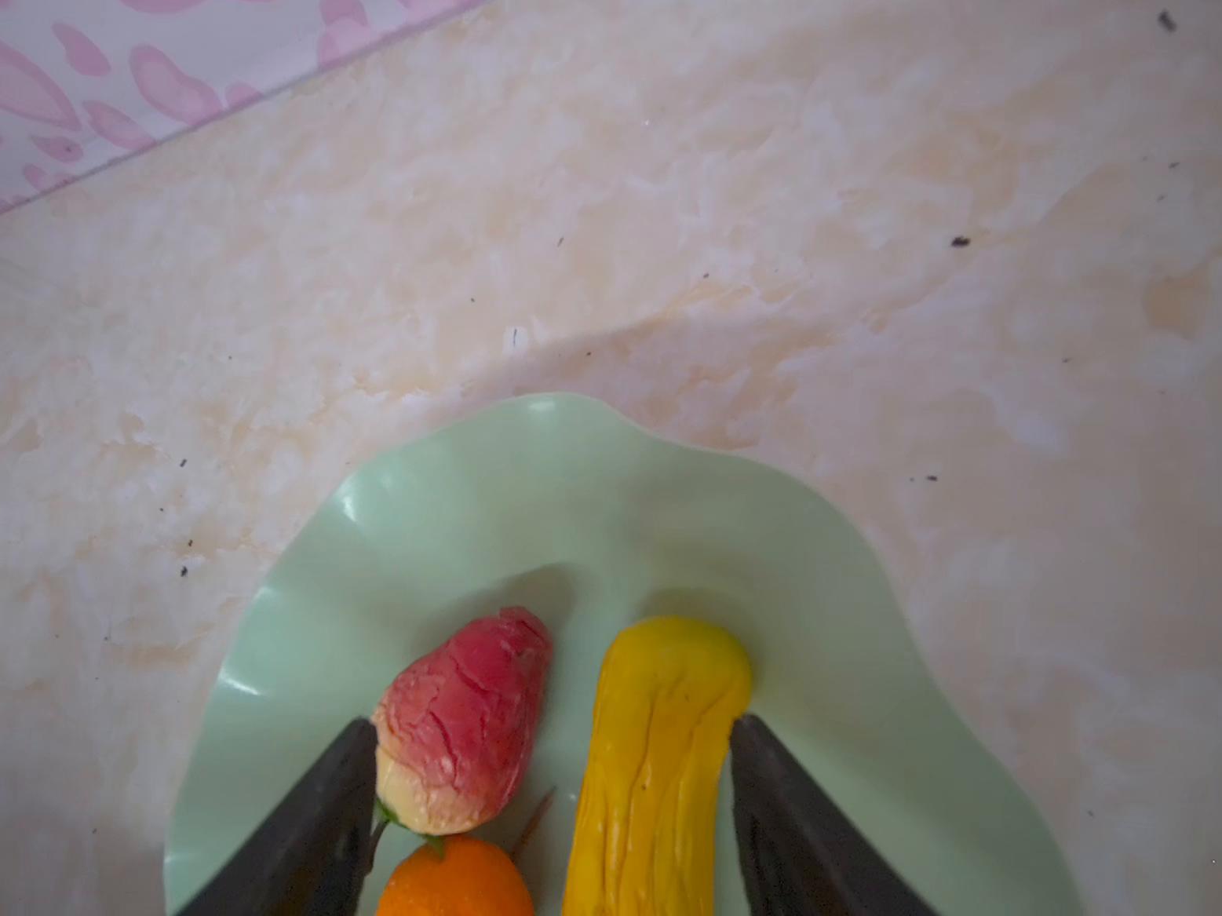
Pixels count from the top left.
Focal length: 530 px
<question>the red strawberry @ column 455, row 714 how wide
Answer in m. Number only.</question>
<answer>0.049</answer>
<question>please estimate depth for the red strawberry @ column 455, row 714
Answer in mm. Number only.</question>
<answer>156</answer>
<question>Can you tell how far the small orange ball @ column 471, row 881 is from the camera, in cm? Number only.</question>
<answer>15.3</answer>
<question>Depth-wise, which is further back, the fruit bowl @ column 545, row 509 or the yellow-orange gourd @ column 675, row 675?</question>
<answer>fruit bowl</answer>
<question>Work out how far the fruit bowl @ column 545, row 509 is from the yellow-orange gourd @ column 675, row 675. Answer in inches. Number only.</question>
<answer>2.4</answer>
